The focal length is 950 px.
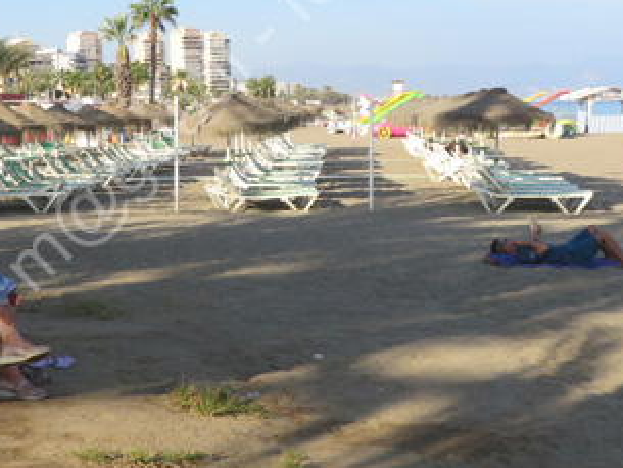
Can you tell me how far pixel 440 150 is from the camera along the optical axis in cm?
2265

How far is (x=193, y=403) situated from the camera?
4.99m

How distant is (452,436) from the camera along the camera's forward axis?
5.05 meters

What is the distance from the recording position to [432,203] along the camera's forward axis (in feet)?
55.9

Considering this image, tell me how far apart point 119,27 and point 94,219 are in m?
37.6

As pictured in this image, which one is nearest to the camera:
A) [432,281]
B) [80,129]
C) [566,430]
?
[566,430]

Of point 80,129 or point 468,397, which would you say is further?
point 80,129

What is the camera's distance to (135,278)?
9.24 metres

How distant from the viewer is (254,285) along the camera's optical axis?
9041mm

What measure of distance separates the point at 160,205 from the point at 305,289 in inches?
347

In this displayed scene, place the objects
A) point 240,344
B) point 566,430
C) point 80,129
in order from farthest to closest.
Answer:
point 80,129 → point 240,344 → point 566,430

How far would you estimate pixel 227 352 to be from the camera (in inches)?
250

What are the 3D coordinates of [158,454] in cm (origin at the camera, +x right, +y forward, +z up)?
(-67, 418, -94)

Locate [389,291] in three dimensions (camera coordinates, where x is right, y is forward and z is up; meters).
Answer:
(0.69, 8.93, -0.50)

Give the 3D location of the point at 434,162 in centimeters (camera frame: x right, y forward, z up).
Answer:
(273, 2177, 165)

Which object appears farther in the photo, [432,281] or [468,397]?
[432,281]

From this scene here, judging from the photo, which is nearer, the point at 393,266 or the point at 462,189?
the point at 393,266

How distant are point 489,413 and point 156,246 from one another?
687 centimetres

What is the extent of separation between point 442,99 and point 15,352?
19830 millimetres

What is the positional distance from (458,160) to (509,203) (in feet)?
14.0

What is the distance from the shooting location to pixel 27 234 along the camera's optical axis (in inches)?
509

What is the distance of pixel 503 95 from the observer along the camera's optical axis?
19317mm

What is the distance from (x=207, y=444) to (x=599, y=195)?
1538cm
